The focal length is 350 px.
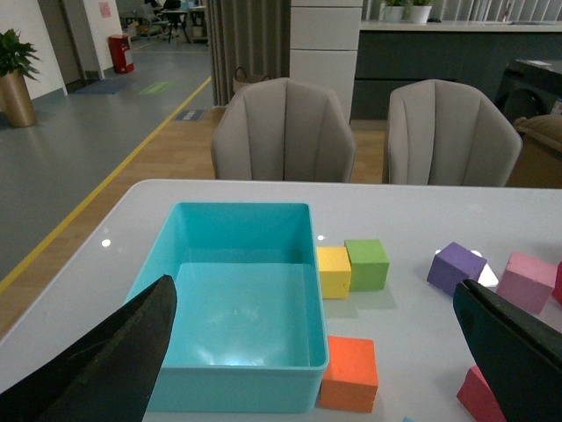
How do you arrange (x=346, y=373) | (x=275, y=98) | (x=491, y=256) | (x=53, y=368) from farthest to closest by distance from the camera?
(x=275, y=98) > (x=491, y=256) > (x=346, y=373) > (x=53, y=368)

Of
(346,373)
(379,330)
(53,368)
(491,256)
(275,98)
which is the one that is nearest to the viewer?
(53,368)

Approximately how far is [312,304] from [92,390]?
43.4cm

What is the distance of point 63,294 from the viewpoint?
0.576 metres

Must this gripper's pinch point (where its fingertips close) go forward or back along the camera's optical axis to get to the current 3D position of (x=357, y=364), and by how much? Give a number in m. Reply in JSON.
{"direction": "forward", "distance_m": 0.297}

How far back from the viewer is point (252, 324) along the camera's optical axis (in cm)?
51.7

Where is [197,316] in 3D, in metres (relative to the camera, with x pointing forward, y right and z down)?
(0.532, -0.127, 0.152)

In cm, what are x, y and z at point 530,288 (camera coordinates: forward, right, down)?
(52.2, 37.6, 10.9)

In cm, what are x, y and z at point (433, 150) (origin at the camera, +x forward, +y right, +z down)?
(100.8, 44.1, -18.9)

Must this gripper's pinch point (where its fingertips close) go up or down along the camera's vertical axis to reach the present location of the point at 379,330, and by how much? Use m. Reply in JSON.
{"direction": "down", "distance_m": 0.146}

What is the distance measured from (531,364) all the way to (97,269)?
0.677 metres

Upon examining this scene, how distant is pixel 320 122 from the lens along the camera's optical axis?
988mm

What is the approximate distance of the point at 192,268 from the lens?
62.0cm

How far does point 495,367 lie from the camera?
0.275 feet

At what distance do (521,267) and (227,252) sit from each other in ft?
1.586

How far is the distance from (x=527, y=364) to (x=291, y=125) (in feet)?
3.180

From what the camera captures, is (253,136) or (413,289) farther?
(253,136)

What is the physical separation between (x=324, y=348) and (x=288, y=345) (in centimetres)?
13.0

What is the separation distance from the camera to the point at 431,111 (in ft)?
3.249

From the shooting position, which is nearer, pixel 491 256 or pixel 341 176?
pixel 491 256

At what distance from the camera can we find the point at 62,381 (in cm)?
6.2

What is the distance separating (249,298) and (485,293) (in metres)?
0.496

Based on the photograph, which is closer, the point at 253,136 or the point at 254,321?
the point at 254,321

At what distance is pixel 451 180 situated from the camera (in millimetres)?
1023

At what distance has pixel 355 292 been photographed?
0.577 m

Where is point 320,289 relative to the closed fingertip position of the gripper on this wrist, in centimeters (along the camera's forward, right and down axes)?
(33.2, 4.0, 6.9)

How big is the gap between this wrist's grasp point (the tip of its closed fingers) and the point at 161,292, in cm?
4.1
